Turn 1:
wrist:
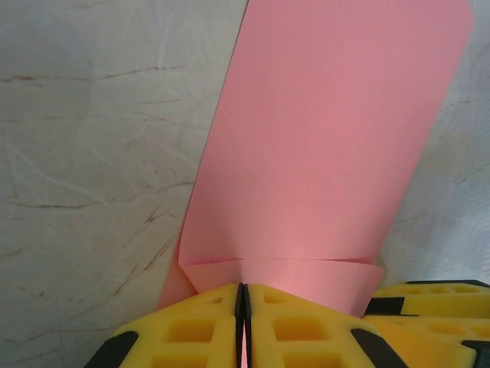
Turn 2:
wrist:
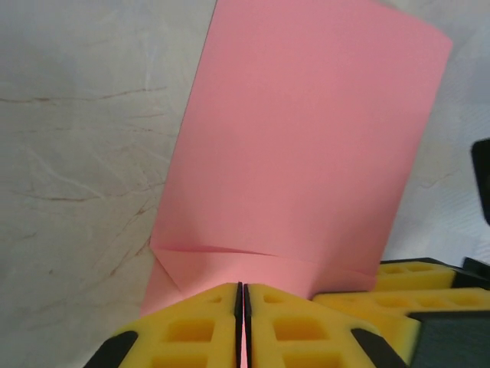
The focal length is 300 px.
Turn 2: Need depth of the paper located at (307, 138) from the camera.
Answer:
11.4cm
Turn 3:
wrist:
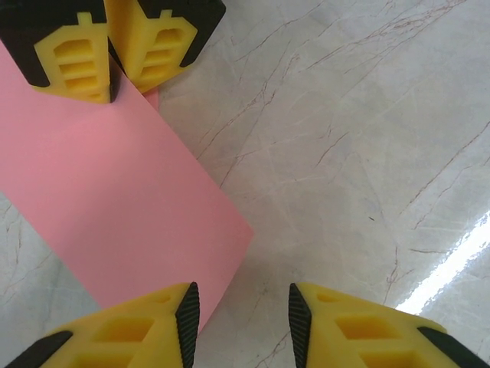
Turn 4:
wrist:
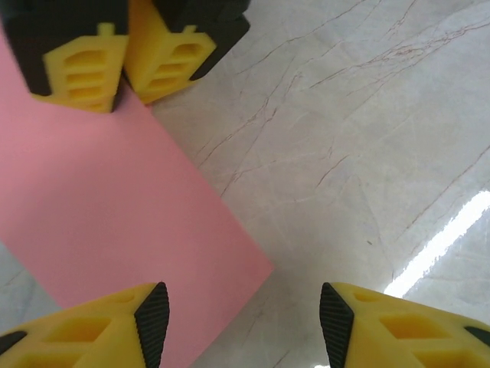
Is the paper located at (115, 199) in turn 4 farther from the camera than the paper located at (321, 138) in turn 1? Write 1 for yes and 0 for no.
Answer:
1
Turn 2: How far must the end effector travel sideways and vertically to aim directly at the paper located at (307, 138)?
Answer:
right: 2.5cm, up: 3.8cm
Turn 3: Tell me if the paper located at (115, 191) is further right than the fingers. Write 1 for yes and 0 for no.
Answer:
0
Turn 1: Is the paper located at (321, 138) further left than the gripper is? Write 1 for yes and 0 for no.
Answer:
0
